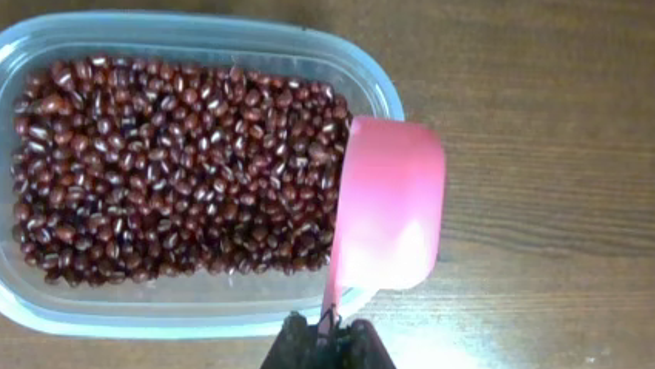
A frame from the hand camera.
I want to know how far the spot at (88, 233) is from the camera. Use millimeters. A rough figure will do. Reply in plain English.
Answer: Along the camera's viewing axis, the spot at (88, 233) is 207mm out.
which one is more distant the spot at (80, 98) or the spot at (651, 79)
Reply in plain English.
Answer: Of the spot at (80, 98) and the spot at (651, 79), the one with the larger depth is the spot at (651, 79).
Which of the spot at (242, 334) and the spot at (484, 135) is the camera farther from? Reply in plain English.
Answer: Between the spot at (484, 135) and the spot at (242, 334), the one that lies farther from the camera is the spot at (484, 135).
